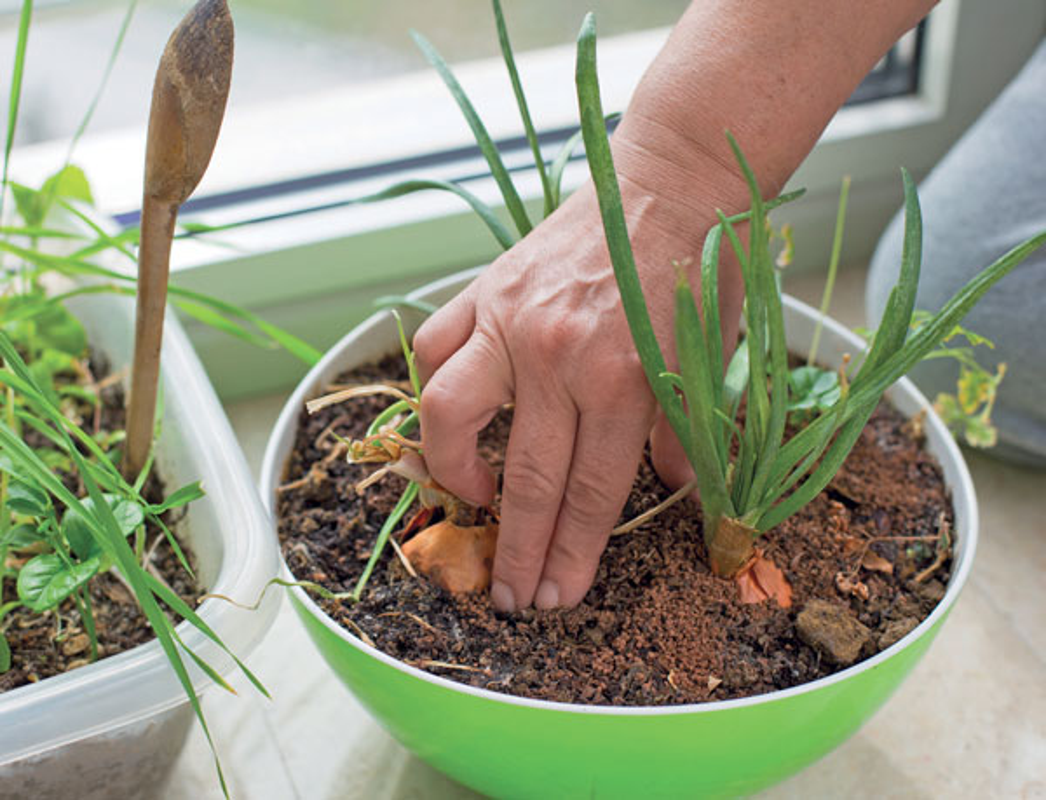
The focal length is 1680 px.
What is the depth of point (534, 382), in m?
0.538
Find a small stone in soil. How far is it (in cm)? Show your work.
Location: (832, 631)
Edge pixels: (802, 610), (860, 650)
Size in the image = √((860 − 802)² + (650 − 610)²) = 70 px
Physical size ≈ 2.3 cm
Depth = focal length × physical size ÷ size in the image = 1680 × 2.3 ÷ 70 = 55.2 cm
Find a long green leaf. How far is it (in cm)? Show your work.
Location: (621, 236)
Edge pixels: (586, 16), (691, 459)
Size in the image = √((691 − 586)² + (459 − 16)²) = 455 px
Physical size ≈ 13.8 cm
Depth = focal length × physical size ÷ size in the image = 1680 × 13.8 ÷ 455 = 51.0 cm
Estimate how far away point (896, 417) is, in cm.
65.8
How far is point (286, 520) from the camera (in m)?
0.617
